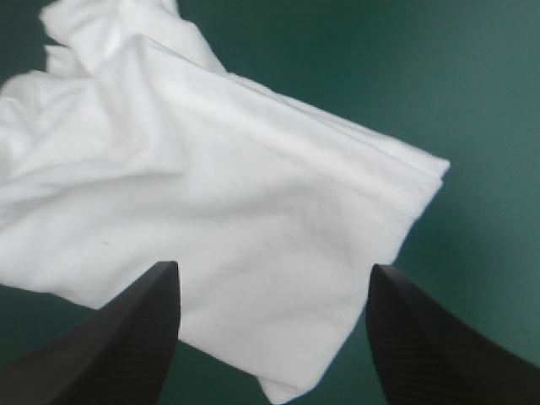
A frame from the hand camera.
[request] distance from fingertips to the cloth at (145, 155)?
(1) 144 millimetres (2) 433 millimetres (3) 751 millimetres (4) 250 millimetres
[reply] (1) 144 millimetres
